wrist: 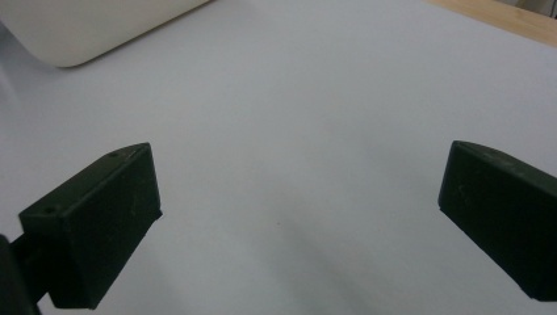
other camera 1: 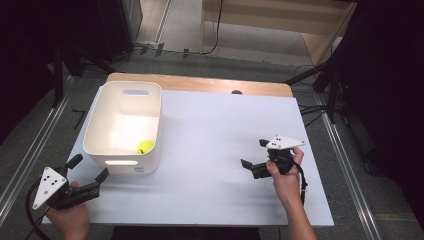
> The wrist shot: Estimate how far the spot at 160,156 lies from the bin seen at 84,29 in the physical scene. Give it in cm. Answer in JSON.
{"answer_cm": 15.7}
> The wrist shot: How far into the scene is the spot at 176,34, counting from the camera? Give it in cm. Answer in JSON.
{"answer_cm": 31.3}
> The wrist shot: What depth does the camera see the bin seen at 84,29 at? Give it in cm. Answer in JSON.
{"answer_cm": 26.3}
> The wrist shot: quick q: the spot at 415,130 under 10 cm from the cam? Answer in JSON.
{"answer": false}
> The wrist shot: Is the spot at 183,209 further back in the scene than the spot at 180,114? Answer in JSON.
{"answer": false}
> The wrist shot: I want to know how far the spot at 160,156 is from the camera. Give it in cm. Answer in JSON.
{"answer_cm": 21.4}
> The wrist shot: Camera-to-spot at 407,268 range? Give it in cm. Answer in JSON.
{"answer_cm": 15.9}
